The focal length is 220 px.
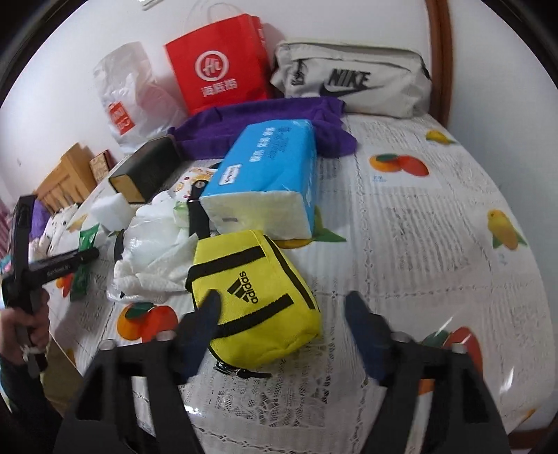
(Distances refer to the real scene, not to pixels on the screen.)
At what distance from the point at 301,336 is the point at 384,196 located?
6.78 inches

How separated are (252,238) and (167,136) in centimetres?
29.1

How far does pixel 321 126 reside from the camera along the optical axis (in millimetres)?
264

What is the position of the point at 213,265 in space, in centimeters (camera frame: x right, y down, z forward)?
(-4.9, 2.0, 14.3)

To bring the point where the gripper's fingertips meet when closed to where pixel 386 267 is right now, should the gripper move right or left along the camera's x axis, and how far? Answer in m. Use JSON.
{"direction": "right", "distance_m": 0.081}

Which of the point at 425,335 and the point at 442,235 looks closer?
the point at 425,335

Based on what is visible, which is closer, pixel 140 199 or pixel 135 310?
pixel 135 310

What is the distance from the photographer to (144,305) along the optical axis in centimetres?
16.8

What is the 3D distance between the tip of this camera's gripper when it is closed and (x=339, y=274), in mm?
53

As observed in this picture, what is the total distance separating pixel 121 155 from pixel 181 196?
32.78 inches

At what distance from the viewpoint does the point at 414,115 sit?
374 millimetres

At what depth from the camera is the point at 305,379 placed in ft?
0.371

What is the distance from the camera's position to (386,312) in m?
0.133

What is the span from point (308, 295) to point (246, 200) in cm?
8.6

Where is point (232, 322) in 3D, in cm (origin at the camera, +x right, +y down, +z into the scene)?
(-2.9, 4.8, 11.3)

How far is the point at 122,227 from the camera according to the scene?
0.248 metres

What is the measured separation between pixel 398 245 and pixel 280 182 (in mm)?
114

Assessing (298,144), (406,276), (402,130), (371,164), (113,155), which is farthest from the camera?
(113,155)

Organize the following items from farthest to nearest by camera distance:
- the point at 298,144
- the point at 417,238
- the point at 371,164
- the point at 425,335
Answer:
1. the point at 371,164
2. the point at 298,144
3. the point at 417,238
4. the point at 425,335

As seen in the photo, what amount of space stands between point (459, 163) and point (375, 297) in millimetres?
279

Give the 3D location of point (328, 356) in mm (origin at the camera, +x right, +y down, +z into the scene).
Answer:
(29, 76, 121)

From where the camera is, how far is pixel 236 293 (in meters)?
0.128

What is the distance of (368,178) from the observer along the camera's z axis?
23.3 centimetres

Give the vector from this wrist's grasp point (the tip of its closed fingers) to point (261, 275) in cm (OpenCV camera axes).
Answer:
(-1.5, -1.2, 0.9)

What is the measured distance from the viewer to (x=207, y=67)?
37.7 cm

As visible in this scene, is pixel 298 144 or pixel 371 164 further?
pixel 371 164

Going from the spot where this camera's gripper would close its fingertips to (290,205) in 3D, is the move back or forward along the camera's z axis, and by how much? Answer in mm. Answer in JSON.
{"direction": "forward", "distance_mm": 33}
